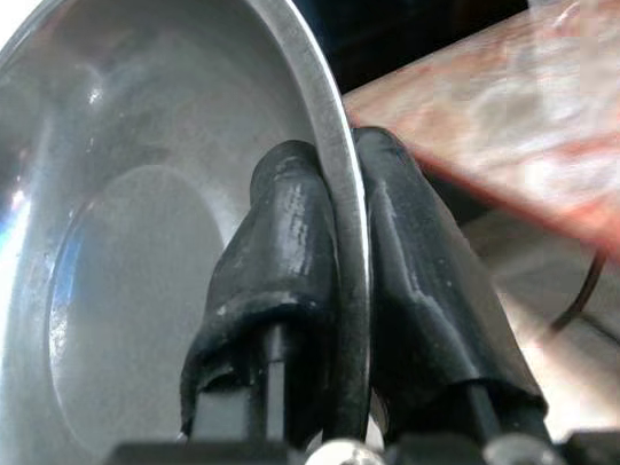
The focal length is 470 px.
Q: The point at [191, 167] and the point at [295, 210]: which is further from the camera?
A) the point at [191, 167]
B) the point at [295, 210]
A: A)
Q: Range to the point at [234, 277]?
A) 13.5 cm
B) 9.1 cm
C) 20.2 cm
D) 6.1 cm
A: D)
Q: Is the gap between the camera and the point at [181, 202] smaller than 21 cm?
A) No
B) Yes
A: B)
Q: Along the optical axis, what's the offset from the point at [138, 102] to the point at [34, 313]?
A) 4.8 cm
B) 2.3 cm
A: B)
